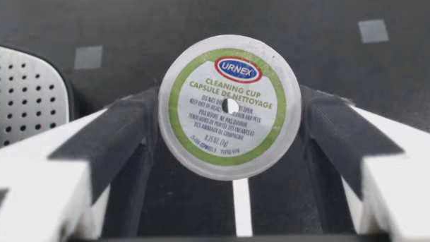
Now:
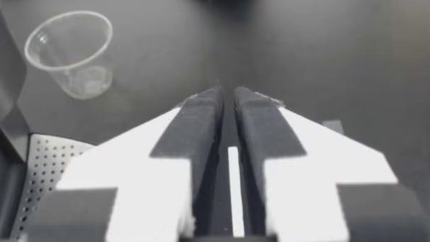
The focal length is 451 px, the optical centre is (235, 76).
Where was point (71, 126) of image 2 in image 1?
[7, 24]
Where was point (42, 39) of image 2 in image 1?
out of view
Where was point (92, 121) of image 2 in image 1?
[35, 16]
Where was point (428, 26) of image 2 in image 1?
out of view
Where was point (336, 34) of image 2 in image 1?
out of view
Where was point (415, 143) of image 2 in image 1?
out of view
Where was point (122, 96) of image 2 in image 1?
out of view
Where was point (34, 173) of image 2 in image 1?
out of view
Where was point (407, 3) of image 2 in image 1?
out of view
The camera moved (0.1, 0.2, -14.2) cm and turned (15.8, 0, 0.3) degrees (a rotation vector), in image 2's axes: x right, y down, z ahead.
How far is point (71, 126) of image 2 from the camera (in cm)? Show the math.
Same point in image 1: (7, 24)
Lens distortion: small
Without the rotation = (7, 24) rotated by (-15.8, 0, -0.3) degrees = (6, 150)
Shift in x = 6 − 71 = -65 px
Pixels from centre = 6 − 235 = -229 px
Depth = (focal length × move right − pixels from centre × move ahead) / shift = (451 × 0.1 − (-229) × (-14.2)) / (-65) = (45.1 − 3251.8) / (-65) = -3206.7 / (-65) = 49.3 cm
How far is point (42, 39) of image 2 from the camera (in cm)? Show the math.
Same point in image 1: out of view, so can't triangulate
Estimated depth ≈ 50.2 cm
